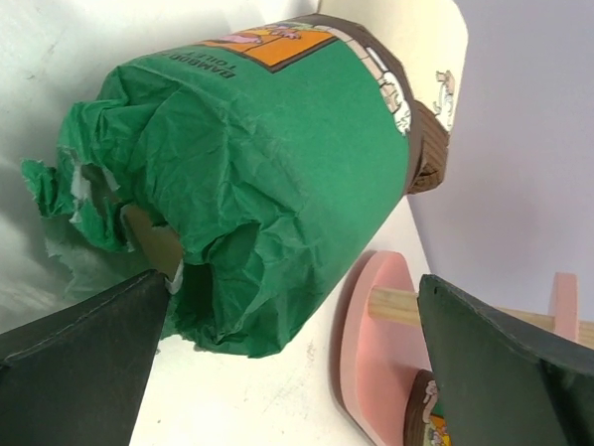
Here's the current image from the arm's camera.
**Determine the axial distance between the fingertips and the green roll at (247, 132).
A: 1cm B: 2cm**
B

